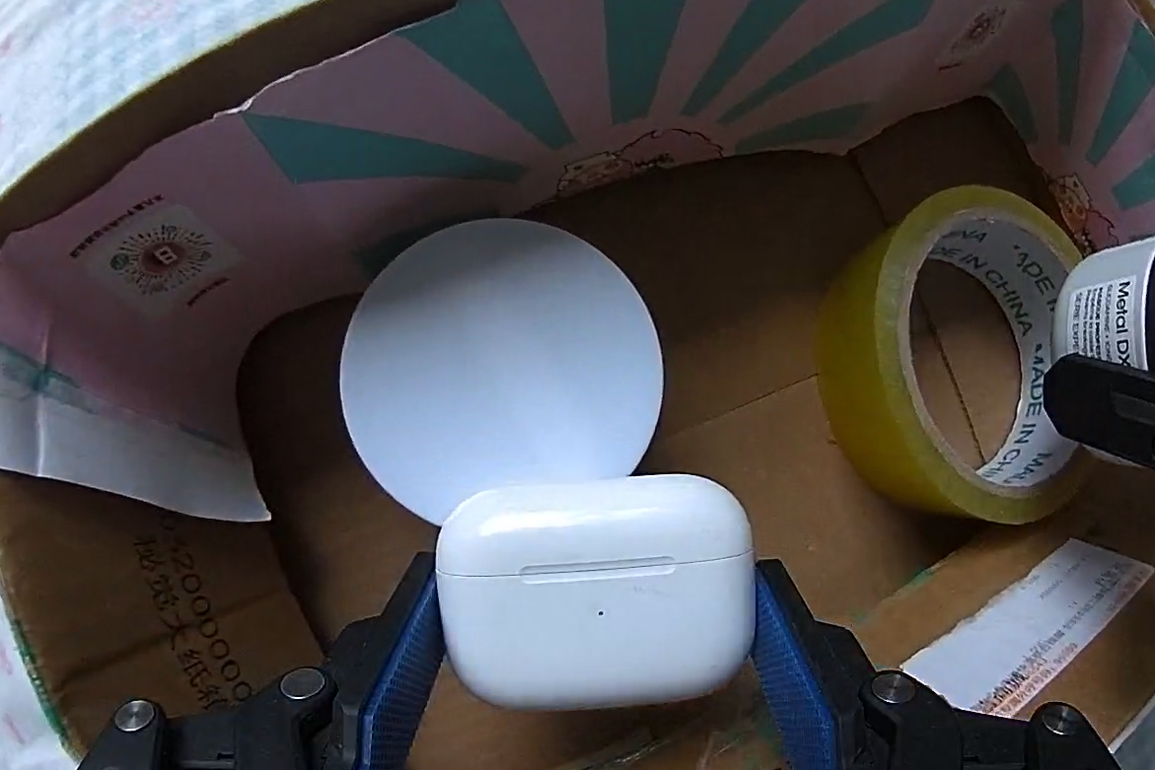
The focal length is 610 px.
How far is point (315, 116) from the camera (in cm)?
8.8
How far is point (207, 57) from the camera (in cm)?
6.8
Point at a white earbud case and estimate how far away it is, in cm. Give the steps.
Position in the image: (609, 593)
Edges: (440, 606), (753, 581)
Size in pixels = √((753 - 440)² + (606 - 581)²) = 314 px
True size ≈ 5.4 cm
Distance from the camera = focal length × true size / size in pixels = 610 × 5.4 / 314 = 10.5 cm
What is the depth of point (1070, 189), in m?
0.17
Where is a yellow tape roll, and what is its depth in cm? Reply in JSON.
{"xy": [986, 232], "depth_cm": 14.8}
